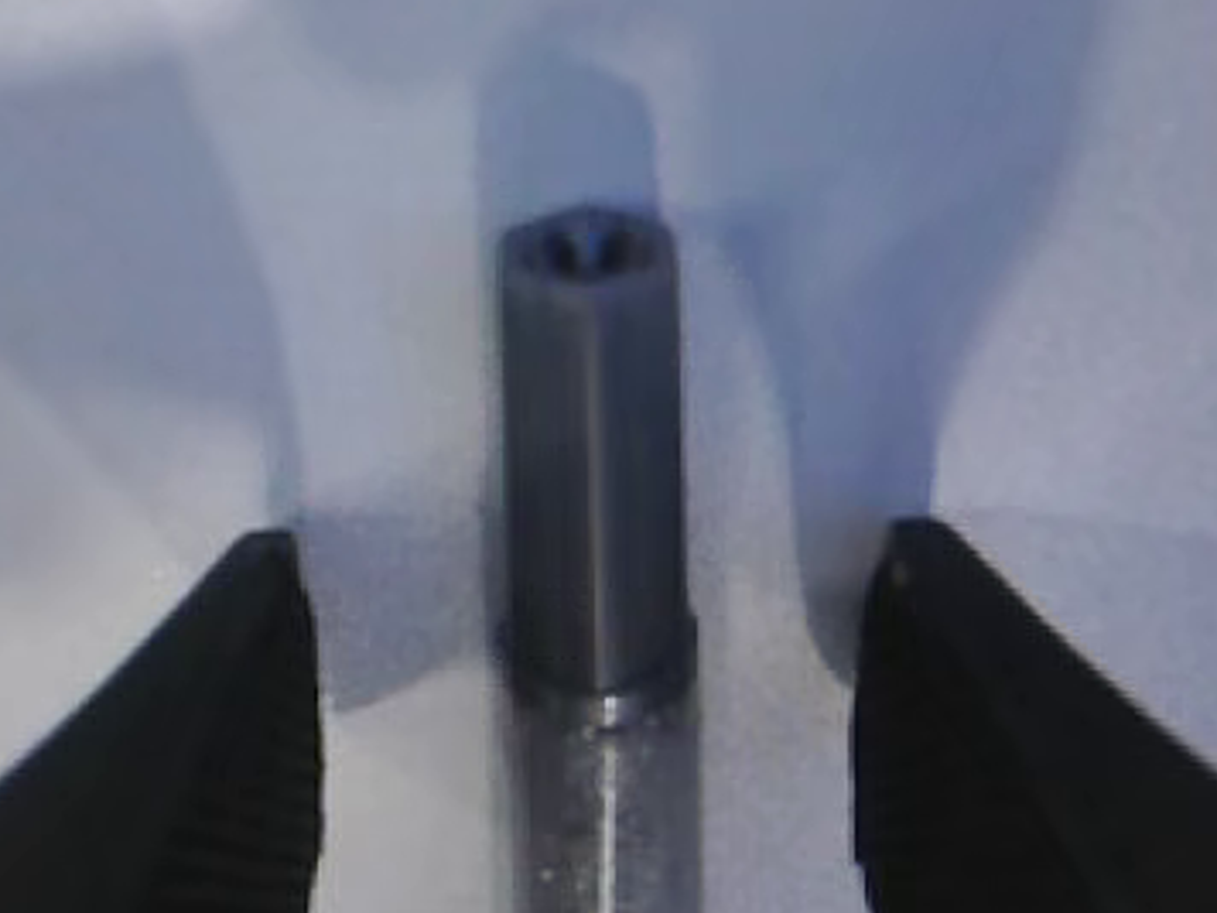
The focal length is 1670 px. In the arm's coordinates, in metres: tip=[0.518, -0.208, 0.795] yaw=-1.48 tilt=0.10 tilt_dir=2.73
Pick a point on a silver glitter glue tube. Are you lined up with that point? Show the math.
Silver glitter glue tube: at (599, 627)
Spot straight below the gripper: (578, 576)
Error right in the picture ≈ 0.001 m
Error up in the picture ≈ 0.005 m, ignoring height (the point only appears below the landing spot because of the viewpoint)
Picture right, in the arm's axes = (cos(yaw), sin(yaw)) = (cos(-1.48), sin(-1.48)) = (0.091, -0.996)
Picture up, in the arm's axes = (-sin(yaw), cos(yaw)) = (0.996, 0.091)
Move = error right * picture right + error up * picture up = 0.001 * (0.091, -0.996) + 0.005 * (0.996, 0.091) = (0.005, -0.001) m
Goal = tip + move = (0.518, -0.208) + (0.005, -0.001) = (0.523, -0.209) m
Length of the move = sqrt(0.005^2 + (-0.001)^2) = 0.005 m
Lined up (within 0.02 m)? 0.005 < 0.02, so yes
